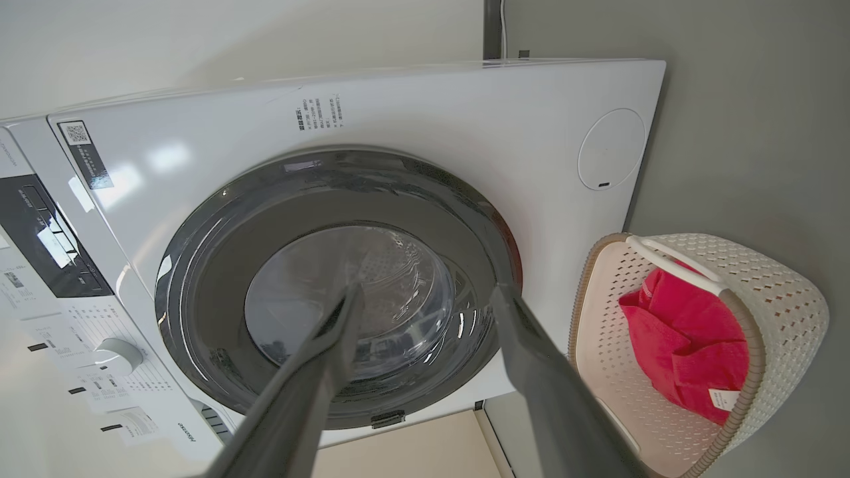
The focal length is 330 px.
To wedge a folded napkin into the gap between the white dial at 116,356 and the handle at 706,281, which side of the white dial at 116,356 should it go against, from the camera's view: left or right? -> Right.
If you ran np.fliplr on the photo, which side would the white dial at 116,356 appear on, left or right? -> Right.
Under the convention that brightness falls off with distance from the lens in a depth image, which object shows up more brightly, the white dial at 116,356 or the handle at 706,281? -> The handle.
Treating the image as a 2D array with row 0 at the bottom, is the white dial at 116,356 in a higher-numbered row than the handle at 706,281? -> No.
